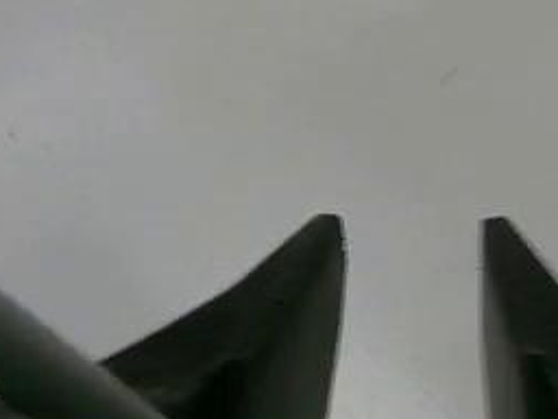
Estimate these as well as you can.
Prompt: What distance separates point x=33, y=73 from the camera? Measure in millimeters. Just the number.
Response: 576

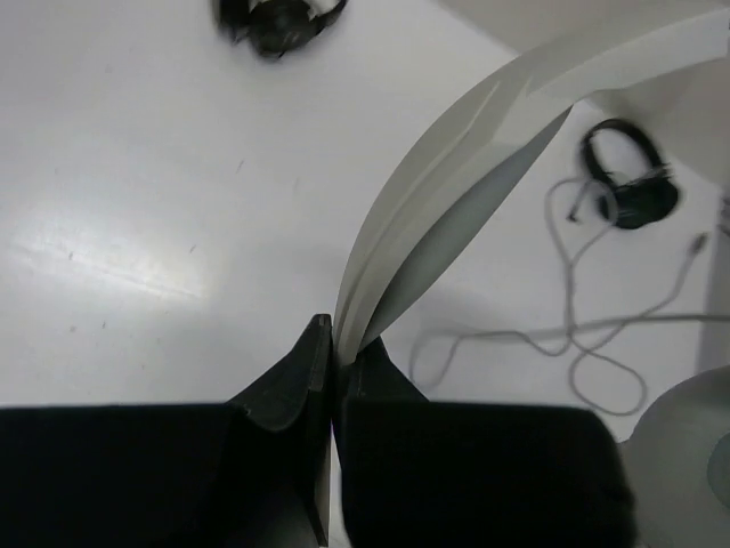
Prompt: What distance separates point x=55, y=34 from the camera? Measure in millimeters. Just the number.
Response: 426

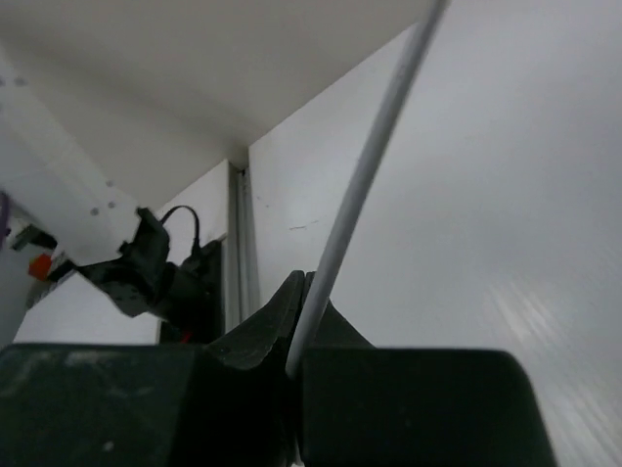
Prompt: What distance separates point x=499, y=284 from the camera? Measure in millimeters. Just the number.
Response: 279

